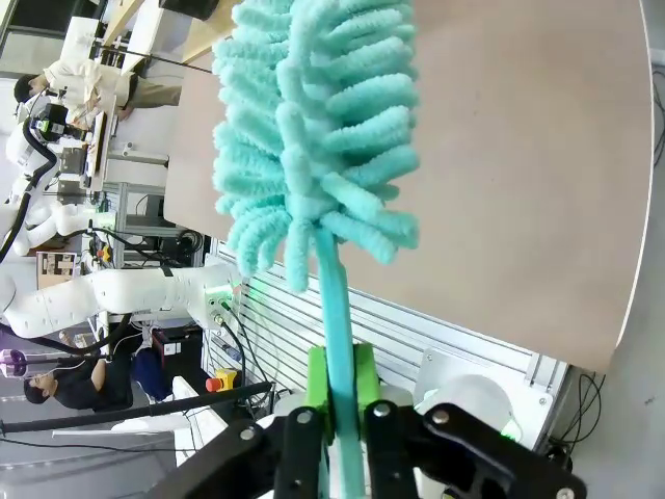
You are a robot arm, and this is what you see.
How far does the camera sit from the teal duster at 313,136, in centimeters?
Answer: Looks like 10.5 centimeters.
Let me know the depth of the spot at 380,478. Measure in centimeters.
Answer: Somewhere near 7.5 centimeters.
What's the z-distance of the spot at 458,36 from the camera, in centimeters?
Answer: About 42.7 centimeters.
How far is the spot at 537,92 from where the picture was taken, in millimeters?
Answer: About 345 millimeters from the camera.
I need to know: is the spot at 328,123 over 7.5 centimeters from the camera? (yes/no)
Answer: Yes.
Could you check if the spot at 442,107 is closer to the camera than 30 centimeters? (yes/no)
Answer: No.
